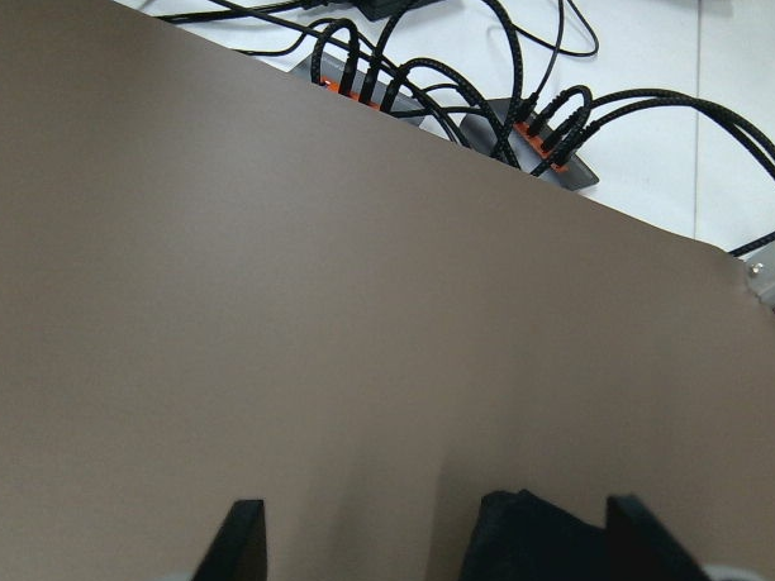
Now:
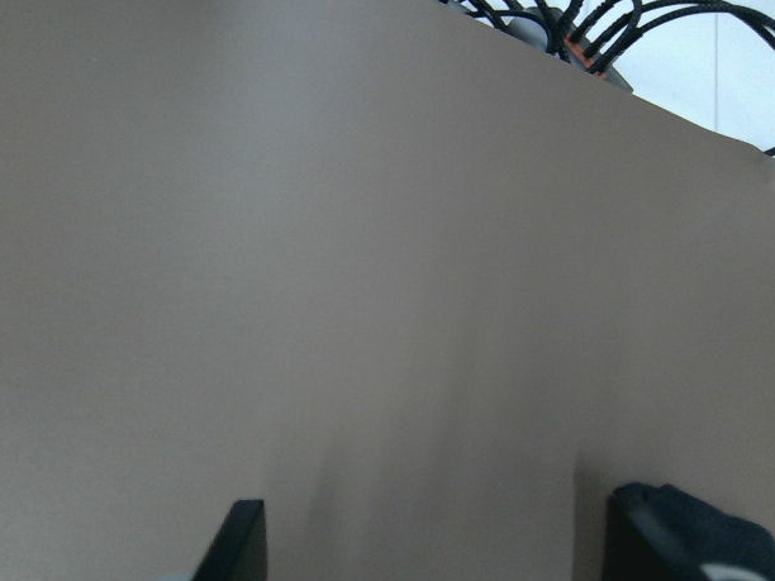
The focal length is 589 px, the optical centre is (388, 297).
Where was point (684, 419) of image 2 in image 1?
hidden
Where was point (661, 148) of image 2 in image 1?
[608, 252]
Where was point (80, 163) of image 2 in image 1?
out of view
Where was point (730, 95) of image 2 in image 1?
[711, 184]
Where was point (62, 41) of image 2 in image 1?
out of view
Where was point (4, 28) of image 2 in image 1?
out of view
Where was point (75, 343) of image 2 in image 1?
out of view
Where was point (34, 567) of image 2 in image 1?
out of view
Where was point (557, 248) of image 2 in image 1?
[471, 370]
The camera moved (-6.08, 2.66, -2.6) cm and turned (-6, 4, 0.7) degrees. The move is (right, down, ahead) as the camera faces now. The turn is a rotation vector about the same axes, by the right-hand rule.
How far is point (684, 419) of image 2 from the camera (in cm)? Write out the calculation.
In image 1: hidden, so can't triangulate
Depth ≈ 25.8 cm
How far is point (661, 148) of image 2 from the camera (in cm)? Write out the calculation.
In image 1: (608, 252)
Lens distortion: small
With the camera's turn undone = (608, 252) rotated by (6, -4, -0.7) degrees = (564, 189)
Shift in x = 564 − 661 = -97 px
Pixels from centre = 564 − 388 = 176 px
Depth = (focal length × move right − pixels from centre × move ahead) ÷ shift = (589 × (-6.08) − 176 × (-2.6)) ÷ (-97) = (-3581.12 − (-457.6)) ÷ (-97) = -3123.52 ÷ (-97) = 32.2 cm
